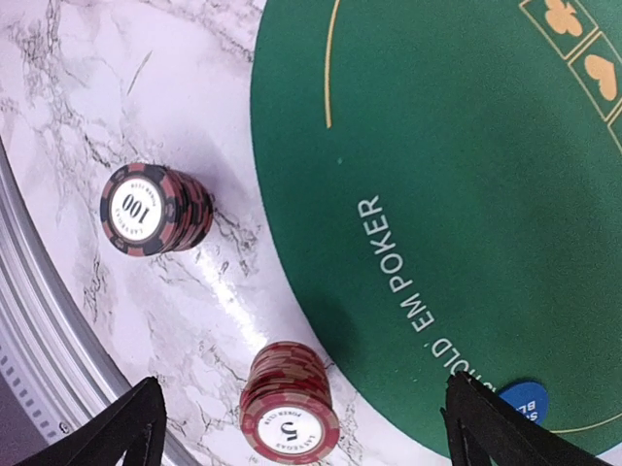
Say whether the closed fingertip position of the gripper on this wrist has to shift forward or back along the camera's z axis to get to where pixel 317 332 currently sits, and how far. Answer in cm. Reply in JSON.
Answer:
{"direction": "forward", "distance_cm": 6.6}

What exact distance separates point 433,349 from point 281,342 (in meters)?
0.08

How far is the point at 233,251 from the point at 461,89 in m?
0.14

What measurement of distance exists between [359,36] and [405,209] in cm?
9.1

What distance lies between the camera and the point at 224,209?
16.2cm

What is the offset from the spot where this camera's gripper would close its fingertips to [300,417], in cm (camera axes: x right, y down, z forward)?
(-0.2, 2.1, 2.3)

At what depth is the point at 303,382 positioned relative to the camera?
0.12m

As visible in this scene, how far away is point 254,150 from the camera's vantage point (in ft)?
0.52

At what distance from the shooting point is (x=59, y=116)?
16.8 centimetres

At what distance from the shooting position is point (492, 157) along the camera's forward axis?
148mm

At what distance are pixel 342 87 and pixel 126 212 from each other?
0.11 metres

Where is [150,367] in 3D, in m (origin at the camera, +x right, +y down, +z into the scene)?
(-0.090, 0.080, 0.172)

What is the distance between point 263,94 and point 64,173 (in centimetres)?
13.3

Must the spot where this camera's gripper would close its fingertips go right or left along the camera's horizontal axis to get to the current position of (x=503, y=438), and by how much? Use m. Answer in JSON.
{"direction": "right", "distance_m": 0.047}

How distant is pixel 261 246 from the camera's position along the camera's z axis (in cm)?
16.2

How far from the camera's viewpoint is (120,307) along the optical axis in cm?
17.1

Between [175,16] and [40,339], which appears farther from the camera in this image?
[40,339]

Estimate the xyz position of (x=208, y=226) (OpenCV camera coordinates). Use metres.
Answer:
(-0.046, -0.002, 0.160)

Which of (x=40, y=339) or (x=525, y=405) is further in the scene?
(x=40, y=339)

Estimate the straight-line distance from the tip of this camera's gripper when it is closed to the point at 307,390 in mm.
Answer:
28

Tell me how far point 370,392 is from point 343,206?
98 mm

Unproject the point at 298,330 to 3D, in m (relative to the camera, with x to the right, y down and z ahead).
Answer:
(-0.002, 0.050, 0.163)

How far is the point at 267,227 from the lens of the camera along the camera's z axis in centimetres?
16.1

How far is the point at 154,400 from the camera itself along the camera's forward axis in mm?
86
